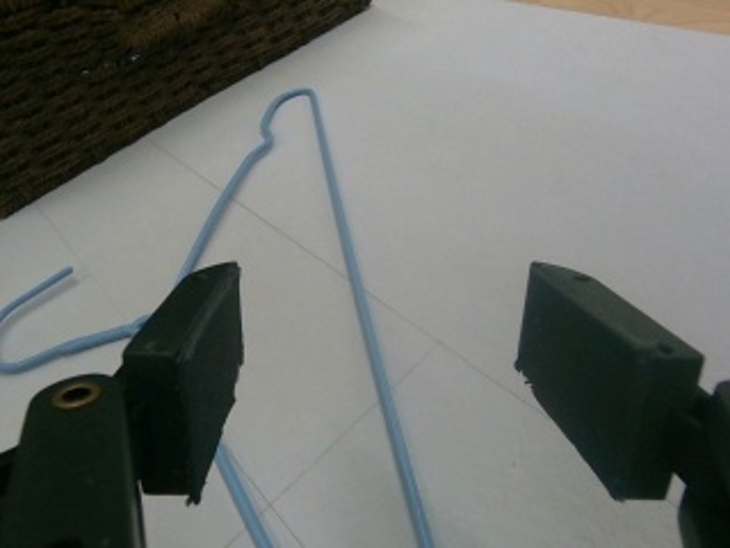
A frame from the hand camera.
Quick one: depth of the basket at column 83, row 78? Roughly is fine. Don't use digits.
three hundred twenty millimetres
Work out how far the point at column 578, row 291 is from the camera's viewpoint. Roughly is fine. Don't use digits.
eighty-nine millimetres
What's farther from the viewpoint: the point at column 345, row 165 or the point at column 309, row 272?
the point at column 345, row 165
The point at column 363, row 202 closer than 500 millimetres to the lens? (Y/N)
Y
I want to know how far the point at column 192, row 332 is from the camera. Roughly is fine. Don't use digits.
seventy-four millimetres
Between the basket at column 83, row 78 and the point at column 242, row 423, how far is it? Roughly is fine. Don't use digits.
two hundred sixty-six millimetres
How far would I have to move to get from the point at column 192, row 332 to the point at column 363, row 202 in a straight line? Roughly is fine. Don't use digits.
two hundred thirteen millimetres
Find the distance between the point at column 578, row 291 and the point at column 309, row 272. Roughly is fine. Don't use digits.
one hundred seventy-four millimetres
